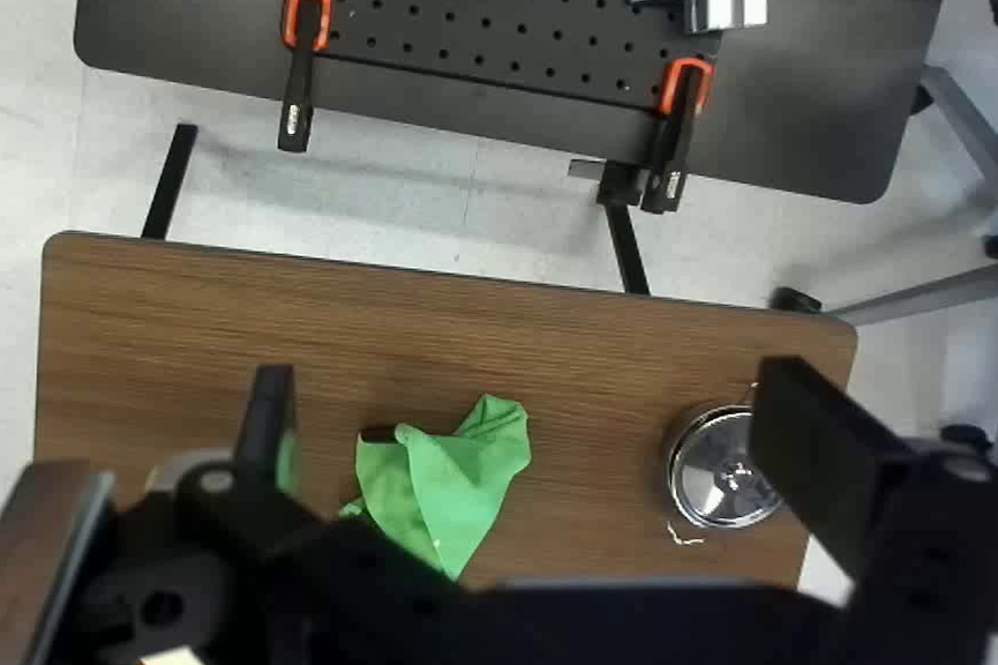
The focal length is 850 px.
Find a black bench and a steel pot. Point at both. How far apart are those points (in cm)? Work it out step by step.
Black bench: at (813, 102), depth ≈ 62.6 cm
Steel pot: at (720, 472), depth ≈ 66.7 cm
Offset across the image ≈ 28.7 cm
Depth offset = 66.7 − 62.6 = 4.1 cm
Total distance = √(offset across the image² + depth offset²) = √(28.7² + 4.1²) = 29.0 cm
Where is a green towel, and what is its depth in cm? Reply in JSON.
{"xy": [462, 478], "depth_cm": 64.5}
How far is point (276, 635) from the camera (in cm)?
10.0
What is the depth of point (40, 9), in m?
1.307
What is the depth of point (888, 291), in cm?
144.8
